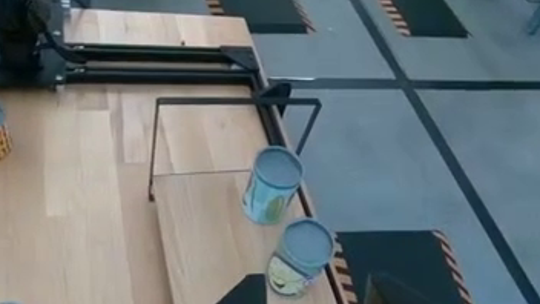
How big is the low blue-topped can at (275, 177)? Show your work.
Real size ≈ 10.2 cm
Opposite edges: (260, 224), (285, 149)
Size in pixels = √((285 - 260)² + (224 - 149)²) = 79 px
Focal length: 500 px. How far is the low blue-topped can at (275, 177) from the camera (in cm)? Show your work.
Distance = focal length × real size / size in pixels = 500 × 10.2 / 79 = 64.6 cm
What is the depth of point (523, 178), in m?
2.322
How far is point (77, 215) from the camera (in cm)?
65.2
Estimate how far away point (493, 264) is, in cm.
195.5
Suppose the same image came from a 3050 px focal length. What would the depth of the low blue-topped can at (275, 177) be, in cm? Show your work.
Distance = focal length × real size / size in pixels = 3050 × 10.2 / 79 = 393.8 cm
